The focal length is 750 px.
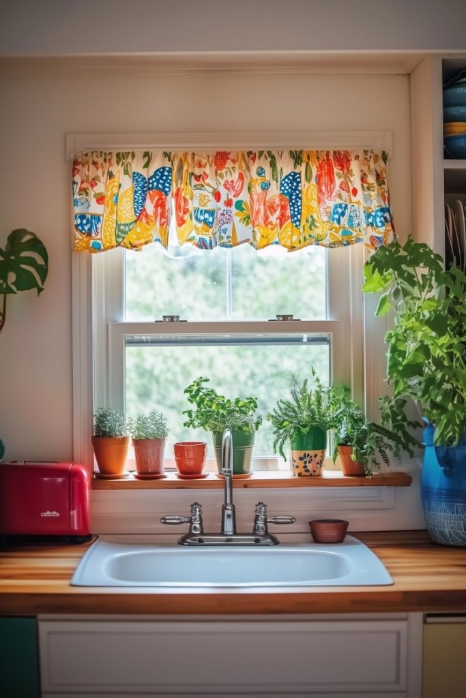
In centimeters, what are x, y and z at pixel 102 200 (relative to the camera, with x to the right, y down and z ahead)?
(-47, -54, 270)

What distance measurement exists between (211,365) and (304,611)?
1.06m

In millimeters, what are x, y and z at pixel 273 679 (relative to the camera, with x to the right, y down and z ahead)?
(111, 917, 2072)

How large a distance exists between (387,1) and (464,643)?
79.9 inches

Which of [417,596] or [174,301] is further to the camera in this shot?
[174,301]

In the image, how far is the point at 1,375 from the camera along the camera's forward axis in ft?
8.98

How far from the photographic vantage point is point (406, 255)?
250 centimetres

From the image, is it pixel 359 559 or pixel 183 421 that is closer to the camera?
pixel 359 559

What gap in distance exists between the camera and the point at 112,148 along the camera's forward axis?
8.94 ft

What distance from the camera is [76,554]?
2.45m

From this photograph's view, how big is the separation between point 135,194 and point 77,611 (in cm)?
144

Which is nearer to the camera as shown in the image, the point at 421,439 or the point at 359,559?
the point at 359,559

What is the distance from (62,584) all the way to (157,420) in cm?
73

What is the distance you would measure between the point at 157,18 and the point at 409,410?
5.32 ft

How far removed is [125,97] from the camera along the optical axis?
2.74 metres

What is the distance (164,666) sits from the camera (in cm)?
207

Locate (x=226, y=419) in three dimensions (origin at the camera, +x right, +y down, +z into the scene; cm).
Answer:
(-2, 25, 269)

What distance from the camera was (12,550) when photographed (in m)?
2.50

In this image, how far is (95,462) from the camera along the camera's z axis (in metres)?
2.78

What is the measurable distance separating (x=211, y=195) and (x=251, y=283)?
36 centimetres

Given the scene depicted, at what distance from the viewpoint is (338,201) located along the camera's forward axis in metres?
2.71
